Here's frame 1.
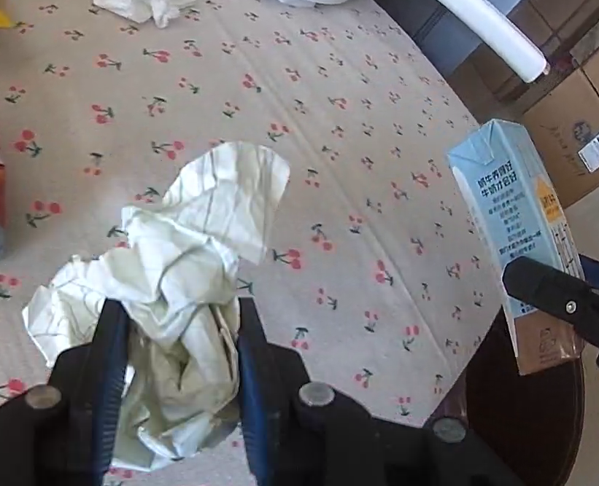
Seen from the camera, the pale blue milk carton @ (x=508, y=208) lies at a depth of 19.5 cm.
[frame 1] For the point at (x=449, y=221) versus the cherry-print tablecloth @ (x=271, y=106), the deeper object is the point at (x=449, y=221).
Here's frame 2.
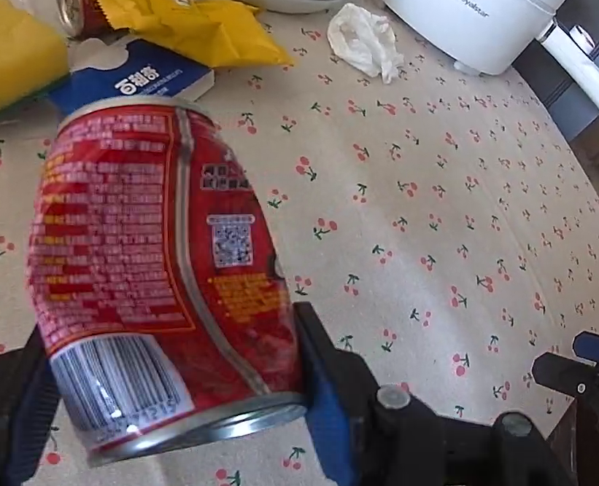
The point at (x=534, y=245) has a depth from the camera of 34.9 cm.
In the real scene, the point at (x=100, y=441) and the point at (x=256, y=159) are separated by 20.9 cm, point to point.
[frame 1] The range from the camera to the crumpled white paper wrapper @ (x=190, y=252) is 10.9 cm.
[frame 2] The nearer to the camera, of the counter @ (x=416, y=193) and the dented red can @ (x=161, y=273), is the dented red can.
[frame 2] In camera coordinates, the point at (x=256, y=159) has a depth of 26.3 cm.
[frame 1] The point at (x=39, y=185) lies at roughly 18.8 cm from the camera.
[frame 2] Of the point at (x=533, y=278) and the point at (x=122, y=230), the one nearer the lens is the point at (x=122, y=230).
